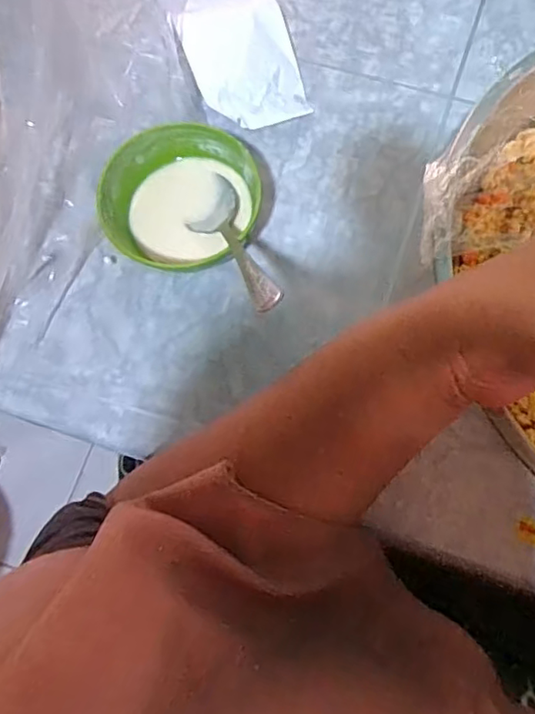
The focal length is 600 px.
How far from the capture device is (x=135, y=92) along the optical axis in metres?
0.401

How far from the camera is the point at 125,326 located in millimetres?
382

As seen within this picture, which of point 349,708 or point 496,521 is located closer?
point 349,708

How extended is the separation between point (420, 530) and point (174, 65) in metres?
0.324

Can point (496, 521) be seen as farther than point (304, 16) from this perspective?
No

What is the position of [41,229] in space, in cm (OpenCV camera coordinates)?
(-14.3, -8.5, 39.7)

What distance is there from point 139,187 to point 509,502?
291mm

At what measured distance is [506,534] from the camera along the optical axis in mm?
339

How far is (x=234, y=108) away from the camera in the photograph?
389mm

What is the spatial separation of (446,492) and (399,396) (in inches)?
5.32

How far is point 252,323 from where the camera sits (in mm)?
375

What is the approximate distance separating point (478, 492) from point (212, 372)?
0.170 m

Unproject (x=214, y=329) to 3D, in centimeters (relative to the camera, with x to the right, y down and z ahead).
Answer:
(-3.1, -2.0, 37.5)

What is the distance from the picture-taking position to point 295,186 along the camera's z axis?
1.272ft

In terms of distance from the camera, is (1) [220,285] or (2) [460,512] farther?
(1) [220,285]

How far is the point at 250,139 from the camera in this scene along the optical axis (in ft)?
1.307

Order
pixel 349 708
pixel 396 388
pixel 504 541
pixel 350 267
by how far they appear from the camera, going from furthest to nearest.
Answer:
1. pixel 350 267
2. pixel 504 541
3. pixel 349 708
4. pixel 396 388

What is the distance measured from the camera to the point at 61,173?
0.400m

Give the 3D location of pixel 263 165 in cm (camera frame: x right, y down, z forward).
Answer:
(-0.2, -13.1, 39.3)

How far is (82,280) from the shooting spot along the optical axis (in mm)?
389

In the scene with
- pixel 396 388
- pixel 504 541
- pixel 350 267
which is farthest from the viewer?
pixel 350 267

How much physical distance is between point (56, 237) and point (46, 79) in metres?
0.102

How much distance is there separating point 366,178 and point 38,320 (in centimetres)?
22.6
